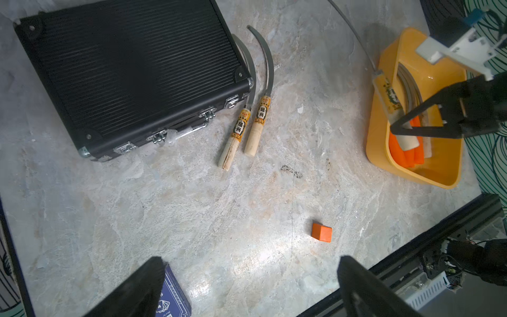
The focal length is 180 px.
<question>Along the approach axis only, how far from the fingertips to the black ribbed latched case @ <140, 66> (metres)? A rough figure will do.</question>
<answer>0.26 m</answer>
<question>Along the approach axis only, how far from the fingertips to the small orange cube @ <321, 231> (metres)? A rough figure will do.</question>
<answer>0.21 m</answer>
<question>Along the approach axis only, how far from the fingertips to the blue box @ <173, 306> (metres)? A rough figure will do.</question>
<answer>0.10 m</answer>
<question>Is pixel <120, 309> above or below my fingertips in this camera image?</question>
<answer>Below</answer>
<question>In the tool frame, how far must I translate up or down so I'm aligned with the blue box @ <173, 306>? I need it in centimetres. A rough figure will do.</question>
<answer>25 cm down</answer>
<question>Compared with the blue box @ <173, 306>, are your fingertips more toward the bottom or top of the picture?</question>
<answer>Top</answer>
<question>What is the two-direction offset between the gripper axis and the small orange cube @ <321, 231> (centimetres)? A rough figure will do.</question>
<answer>15 cm right, 21 cm down</answer>
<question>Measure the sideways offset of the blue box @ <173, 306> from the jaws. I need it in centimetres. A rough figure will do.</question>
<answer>13 cm left</answer>
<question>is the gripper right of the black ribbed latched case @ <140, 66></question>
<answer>Yes</answer>
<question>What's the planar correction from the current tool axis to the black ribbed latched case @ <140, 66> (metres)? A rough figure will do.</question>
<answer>0.18 m left, 0.09 m up</answer>
